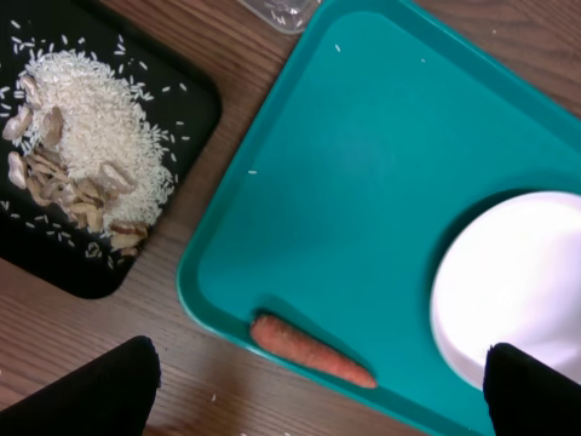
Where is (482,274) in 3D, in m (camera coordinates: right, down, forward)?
(0.171, 0.050, 0.336)

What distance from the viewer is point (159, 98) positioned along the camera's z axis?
0.306 metres

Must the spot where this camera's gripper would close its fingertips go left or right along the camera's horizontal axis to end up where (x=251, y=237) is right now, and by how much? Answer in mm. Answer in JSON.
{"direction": "left", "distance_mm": 39}

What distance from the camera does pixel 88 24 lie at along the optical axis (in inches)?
11.54

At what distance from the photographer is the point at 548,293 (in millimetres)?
341

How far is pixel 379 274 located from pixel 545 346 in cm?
17.8

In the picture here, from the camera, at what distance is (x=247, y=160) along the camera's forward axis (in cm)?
31.2

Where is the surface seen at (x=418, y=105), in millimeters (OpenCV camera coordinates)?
(103, -90, 309)

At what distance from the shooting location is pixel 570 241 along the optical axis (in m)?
0.331

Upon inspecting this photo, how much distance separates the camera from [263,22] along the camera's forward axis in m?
0.299

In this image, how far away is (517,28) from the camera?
0.301 meters

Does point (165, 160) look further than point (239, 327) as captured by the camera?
No

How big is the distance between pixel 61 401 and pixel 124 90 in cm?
28.2

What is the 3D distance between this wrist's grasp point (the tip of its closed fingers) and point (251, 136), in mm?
232

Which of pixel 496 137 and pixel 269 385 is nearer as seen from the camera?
pixel 496 137

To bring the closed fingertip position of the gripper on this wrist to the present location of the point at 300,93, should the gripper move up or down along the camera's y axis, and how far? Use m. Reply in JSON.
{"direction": "up", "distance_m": 0.130}

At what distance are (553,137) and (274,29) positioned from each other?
0.814ft

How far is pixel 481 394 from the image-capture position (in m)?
0.365

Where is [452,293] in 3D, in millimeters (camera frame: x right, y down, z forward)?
(142, 67, 334)

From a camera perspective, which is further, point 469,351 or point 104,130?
point 469,351

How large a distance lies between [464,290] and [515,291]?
50mm

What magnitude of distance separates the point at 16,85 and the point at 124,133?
80 mm

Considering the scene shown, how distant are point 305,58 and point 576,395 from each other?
28.1 centimetres

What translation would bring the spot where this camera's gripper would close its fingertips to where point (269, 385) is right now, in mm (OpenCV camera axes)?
(-26, 119, 265)

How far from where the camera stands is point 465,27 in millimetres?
300
